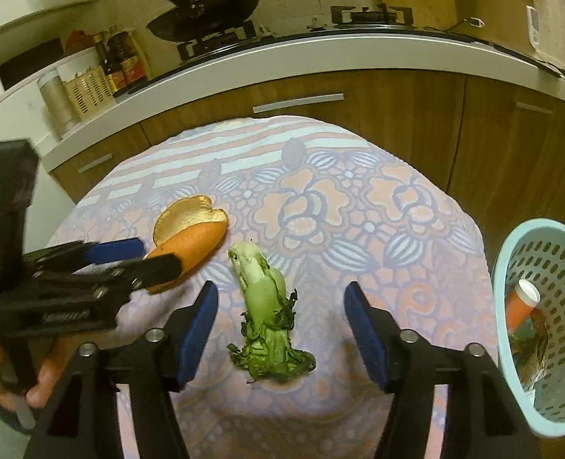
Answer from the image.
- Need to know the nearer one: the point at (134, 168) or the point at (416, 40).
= point at (416, 40)
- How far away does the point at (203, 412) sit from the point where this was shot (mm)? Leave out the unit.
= 116
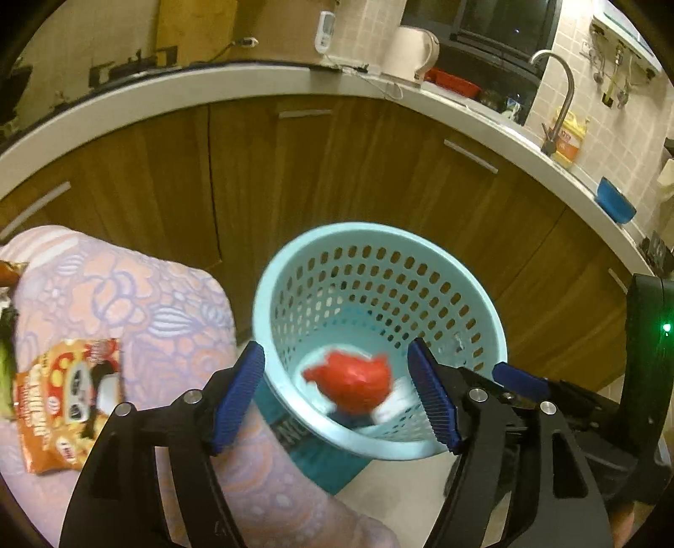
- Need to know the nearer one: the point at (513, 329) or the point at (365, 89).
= point at (365, 89)
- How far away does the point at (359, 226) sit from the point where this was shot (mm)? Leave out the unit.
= 318
